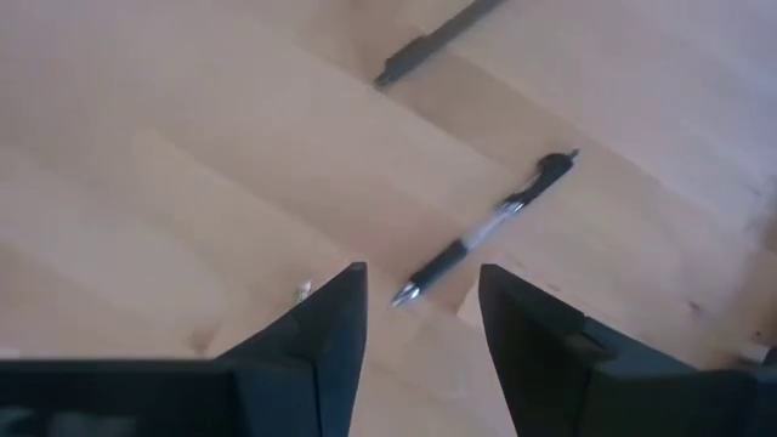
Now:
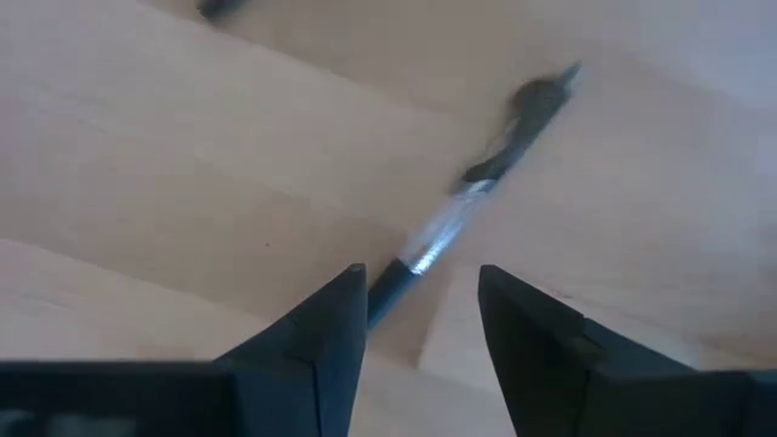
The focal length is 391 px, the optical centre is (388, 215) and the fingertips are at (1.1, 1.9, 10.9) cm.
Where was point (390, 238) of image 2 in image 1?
[454, 228]
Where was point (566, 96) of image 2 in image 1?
[570, 165]
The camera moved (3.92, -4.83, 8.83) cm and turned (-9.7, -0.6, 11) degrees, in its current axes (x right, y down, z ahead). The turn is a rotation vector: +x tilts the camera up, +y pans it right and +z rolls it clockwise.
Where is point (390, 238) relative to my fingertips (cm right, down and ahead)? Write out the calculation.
Same point in image 1: (454, 228)
Lens distortion: small
Without the rotation = (454, 228) rotated by (9.7, 0.6, -11) degrees = (454, 148)
Shift in y = 148 − 238 = -90 px
Pixels from centre = 148 − 215 = -67 px
Depth = (focal length × move down − pixels from centre × move ahead) / shift = (391 × (-4.83) − (-67) × 8.83) / (-90) = (-1888.53 − (-591.61)) / (-90) = -1296.92 / (-90) = 14.4 cm
Right of the camera = (x − centre x) × depth / focal length = (390 − 388) × 14.4 / 391 = 0.1 cm
Down from the camera = (y − centre y) × depth / focal length = (238 − 215) × 14.4 / 391 = 0.8 cm
From the fingertips = (right, down, depth) − fingertips = (0.1, 0.8, 14.4) − (1.1, 1.9, 10.9) = (-1.0, -1.1, 3.5) cm
If I closed now, would that point be between the fingertips? no
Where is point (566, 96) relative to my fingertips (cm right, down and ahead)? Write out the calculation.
Same point in image 1: (570, 165)
Lens distortion: small
Without the rotation = (570, 165) rotated by (9.7, 0.6, -11) degrees = (563, 59)
Shift in y = 59 − 96 = -37 px
Pixels from centre = 59 − 215 = -156 px
Depth = (focal length × move down − pixels from centre × move ahead) / shift = (391 × (-4.83) − (-156) × 8.83) / (-37) = (-1888.53 − (-1377.48)) / (-37) = -511.05 / (-37) = 13.8 cm
Right of the camera = (x − centre x) × depth / focal length = (566 − 388) × 13.8 / 391 = 6.3 cm
Down from the camera = (y − centre y) × depth / focal length = (96 − 215) × 13.8 / 391 = -4.2 cm
From the fingertips = (right, down, depth) − fingertips = (6.3, -4.2, 13.8) − (1.1, 1.9, 10.9) = (5.2, -6.1, 2.9) cm
If I closed now, would that point be between the fingertips? no
